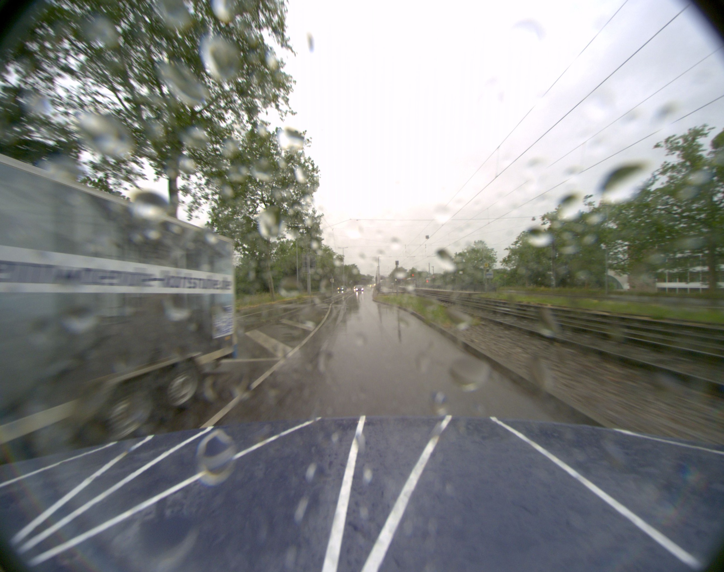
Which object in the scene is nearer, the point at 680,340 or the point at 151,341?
the point at 151,341

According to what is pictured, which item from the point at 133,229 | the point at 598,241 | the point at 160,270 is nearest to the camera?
the point at 133,229

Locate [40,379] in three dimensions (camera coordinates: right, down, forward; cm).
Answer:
(-267, 75, 211)

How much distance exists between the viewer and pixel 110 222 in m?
2.72

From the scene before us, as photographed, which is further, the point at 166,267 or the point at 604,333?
the point at 604,333

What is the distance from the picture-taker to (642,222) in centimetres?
2190

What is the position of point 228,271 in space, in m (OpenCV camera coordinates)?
(-2.54, -0.33, 4.77)

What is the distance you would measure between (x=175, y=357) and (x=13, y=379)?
5.09ft

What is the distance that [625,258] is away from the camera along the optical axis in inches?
1188

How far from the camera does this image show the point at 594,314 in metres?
11.2

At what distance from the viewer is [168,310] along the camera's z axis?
11.2ft

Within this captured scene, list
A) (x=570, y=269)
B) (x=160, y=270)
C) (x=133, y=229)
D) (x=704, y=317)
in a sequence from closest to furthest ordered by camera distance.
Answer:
(x=133, y=229) < (x=160, y=270) < (x=704, y=317) < (x=570, y=269)

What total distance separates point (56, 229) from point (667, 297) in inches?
1487

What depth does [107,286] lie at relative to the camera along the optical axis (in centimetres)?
268

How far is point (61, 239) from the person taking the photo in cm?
230

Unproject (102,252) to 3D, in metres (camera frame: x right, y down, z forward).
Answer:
(-2.70, -0.37, 2.62)

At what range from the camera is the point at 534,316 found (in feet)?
32.7

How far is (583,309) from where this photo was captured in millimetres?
12049

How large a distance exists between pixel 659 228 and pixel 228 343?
1410 inches

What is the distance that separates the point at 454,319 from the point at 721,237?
82.3 ft

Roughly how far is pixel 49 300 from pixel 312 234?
22886mm

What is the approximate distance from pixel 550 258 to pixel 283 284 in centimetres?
5492

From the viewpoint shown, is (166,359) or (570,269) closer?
(166,359)
